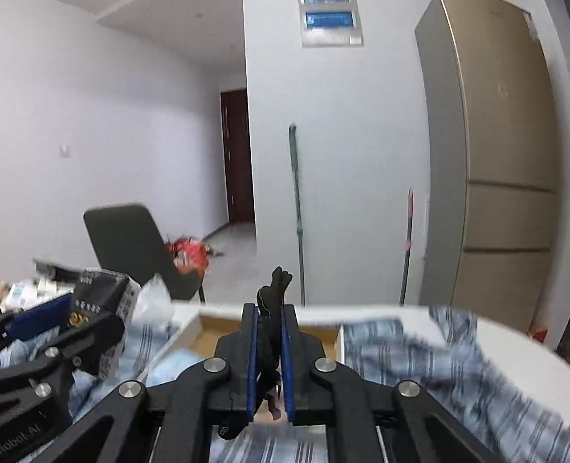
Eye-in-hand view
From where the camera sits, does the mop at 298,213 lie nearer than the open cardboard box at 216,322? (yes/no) no
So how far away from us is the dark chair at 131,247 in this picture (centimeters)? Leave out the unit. 95.4
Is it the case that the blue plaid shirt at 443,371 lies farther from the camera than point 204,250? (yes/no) no
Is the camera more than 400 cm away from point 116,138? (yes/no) no
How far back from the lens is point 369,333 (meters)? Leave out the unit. 0.431
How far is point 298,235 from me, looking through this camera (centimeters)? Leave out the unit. 145.1
